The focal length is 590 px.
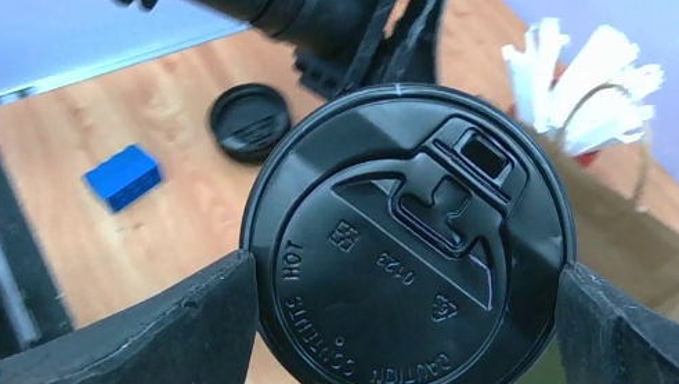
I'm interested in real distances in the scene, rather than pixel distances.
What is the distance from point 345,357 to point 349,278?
0.02 metres

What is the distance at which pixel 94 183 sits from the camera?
0.65 metres

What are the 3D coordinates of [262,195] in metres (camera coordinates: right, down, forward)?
(-0.019, 0.001, 0.154)

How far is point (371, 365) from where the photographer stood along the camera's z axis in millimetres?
145

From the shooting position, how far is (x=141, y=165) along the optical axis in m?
0.67

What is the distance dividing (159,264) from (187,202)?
0.08 metres

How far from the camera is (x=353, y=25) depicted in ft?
1.12

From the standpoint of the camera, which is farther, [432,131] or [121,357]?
[432,131]

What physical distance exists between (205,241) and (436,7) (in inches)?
15.82

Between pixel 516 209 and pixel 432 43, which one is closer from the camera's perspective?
pixel 516 209

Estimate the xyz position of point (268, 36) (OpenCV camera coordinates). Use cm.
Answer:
(-3.7, -8.6, 33.8)

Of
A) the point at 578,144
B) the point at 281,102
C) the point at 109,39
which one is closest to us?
the point at 578,144

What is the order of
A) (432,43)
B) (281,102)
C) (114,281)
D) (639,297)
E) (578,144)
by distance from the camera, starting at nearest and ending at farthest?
1. (432,43)
2. (639,297)
3. (578,144)
4. (114,281)
5. (281,102)

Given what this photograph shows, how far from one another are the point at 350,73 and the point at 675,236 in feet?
0.85

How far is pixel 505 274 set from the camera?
0.464 ft

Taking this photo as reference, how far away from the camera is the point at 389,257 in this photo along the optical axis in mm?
147

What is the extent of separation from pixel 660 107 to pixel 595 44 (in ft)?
0.74

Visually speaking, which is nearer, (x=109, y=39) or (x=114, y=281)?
(x=114, y=281)

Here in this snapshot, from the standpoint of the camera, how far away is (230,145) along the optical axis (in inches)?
27.02

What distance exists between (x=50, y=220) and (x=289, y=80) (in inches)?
12.45

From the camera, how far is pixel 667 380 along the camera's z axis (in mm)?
70

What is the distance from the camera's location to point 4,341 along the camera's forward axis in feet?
1.95

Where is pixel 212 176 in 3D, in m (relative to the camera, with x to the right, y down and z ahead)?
(-0.140, -0.018, 0.702)
